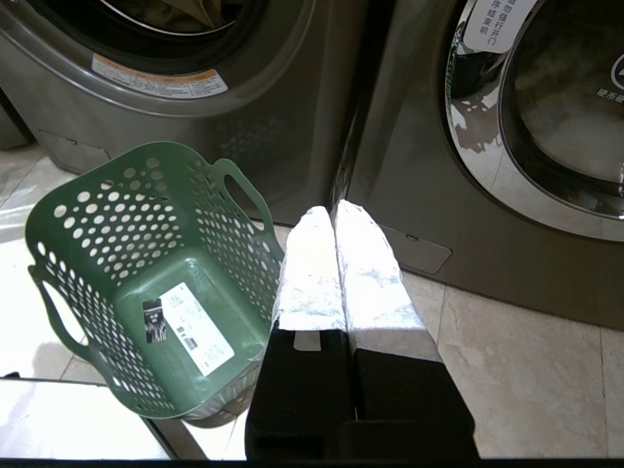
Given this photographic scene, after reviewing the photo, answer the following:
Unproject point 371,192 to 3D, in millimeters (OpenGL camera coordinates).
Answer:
(106, 75, -759)

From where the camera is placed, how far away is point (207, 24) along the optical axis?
755mm

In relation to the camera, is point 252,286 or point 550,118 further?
point 252,286

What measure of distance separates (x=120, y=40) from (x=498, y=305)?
3.058 feet

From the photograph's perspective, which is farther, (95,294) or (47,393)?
(95,294)

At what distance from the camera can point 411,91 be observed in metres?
0.563

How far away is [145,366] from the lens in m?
0.773

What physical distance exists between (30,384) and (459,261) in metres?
0.744

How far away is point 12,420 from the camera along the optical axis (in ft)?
1.669

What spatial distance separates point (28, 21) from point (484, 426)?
1.097 meters

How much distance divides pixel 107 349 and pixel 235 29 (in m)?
0.506

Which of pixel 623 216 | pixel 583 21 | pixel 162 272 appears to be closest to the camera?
pixel 583 21

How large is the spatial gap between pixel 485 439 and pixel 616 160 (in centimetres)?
54.9

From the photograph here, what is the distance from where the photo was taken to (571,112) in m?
0.527

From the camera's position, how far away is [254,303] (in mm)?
831

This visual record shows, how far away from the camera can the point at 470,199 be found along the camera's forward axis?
2.245 feet

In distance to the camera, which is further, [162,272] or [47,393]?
[162,272]

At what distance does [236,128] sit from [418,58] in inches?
13.47

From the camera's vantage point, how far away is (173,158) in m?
0.699

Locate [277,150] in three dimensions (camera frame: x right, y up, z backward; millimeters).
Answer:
(-64, 152, -761)

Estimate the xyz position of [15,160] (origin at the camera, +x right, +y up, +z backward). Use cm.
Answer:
(-73.8, 18.2, -100.4)

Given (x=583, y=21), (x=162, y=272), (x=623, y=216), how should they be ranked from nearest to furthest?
(x=583, y=21) < (x=623, y=216) < (x=162, y=272)

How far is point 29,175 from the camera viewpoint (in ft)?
3.238
